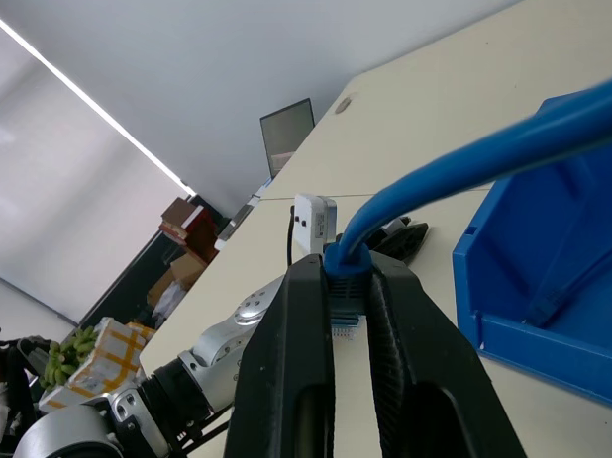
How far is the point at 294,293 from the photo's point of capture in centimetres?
7.4

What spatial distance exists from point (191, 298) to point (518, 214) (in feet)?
2.048

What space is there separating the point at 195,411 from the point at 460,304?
218mm

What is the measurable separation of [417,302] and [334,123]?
2.418ft

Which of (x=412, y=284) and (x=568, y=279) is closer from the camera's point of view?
(x=412, y=284)

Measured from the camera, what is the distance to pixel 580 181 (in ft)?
0.876

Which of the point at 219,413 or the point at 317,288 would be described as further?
the point at 219,413

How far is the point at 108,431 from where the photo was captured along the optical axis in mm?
278

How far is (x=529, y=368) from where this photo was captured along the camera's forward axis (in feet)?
0.684

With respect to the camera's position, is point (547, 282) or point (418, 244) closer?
point (547, 282)

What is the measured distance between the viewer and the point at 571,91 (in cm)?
36.9

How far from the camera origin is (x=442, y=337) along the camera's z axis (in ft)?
0.215

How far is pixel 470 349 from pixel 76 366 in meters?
1.869

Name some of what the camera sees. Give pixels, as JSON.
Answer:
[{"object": "cable", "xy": [455, 166]}]

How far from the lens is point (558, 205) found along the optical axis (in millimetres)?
259

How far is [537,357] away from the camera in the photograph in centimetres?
20.3

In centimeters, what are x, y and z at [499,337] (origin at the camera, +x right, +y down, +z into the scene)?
(10.8, 6.1, 21.8)

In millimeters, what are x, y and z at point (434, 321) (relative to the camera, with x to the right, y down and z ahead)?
(22, 16, 68)
